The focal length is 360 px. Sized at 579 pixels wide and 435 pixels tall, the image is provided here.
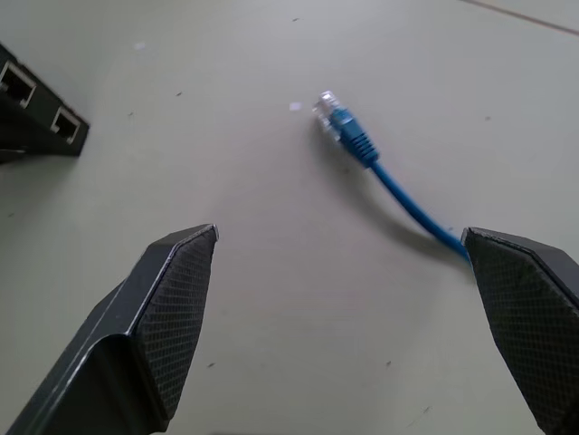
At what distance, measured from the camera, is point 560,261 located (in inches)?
2.80

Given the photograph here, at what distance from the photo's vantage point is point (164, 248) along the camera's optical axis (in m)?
0.08

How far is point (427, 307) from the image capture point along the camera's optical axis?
0.13 metres

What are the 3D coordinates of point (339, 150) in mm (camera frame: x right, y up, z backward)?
(26, 31, -168)

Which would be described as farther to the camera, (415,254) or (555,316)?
(415,254)

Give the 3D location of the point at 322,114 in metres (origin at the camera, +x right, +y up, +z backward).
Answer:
(0.018, 0.050, -0.173)

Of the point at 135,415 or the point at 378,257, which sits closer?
the point at 135,415

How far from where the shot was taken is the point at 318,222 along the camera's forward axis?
0.15 metres

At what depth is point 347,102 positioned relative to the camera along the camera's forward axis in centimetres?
17.7

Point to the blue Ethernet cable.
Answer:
(380, 167)

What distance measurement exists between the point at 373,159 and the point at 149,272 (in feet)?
0.38

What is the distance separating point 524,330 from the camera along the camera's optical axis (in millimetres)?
74

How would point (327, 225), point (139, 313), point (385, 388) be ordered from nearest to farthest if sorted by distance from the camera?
point (139, 313)
point (385, 388)
point (327, 225)

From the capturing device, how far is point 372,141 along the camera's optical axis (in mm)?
168

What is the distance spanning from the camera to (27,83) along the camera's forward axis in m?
0.15

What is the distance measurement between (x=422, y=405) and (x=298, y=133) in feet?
0.40

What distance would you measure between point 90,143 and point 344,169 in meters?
0.12

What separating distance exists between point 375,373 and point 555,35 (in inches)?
8.06
